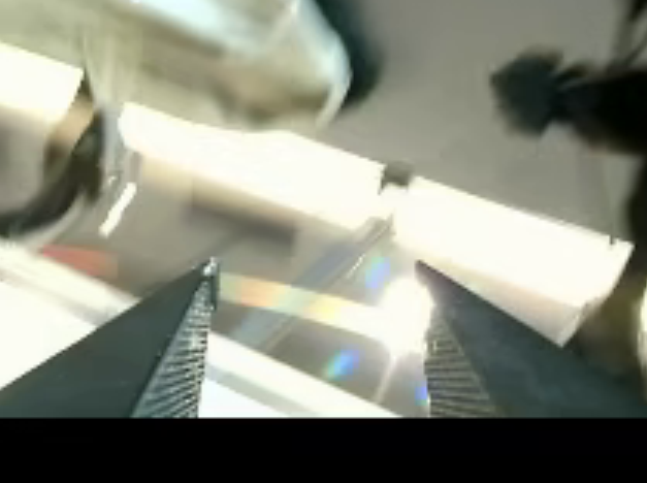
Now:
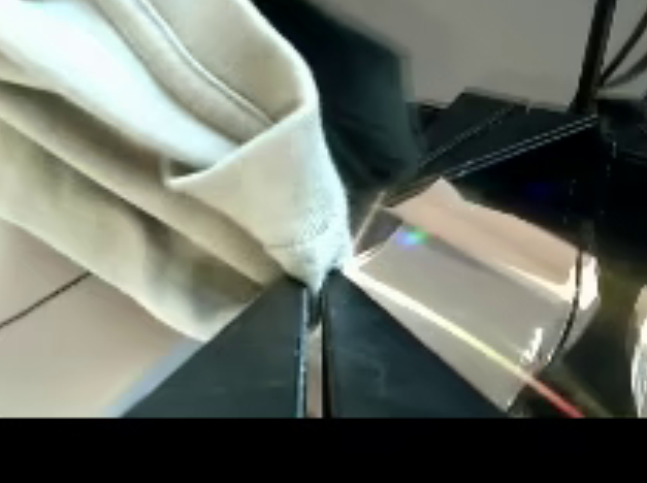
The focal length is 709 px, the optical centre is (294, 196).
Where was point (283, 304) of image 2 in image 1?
on the gripper
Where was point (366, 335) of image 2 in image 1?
on the gripper
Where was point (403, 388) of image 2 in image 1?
on the gripper
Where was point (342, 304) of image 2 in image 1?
on the gripper
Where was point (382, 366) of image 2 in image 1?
on the gripper
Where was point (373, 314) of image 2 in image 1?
on the gripper
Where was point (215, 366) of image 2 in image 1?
on the gripper
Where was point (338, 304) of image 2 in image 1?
on the gripper
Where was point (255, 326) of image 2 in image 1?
on the gripper
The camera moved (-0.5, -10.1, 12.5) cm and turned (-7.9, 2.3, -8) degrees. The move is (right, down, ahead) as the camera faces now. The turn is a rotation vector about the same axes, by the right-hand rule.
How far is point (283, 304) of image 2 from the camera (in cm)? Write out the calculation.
In image 1: it moves with the camera, so can't triangulate
Estimated depth ≈ 13.7 cm
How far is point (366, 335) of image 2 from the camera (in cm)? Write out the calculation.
In image 1: it moves with the camera, so can't triangulate
Estimated depth ≈ 12.5 cm
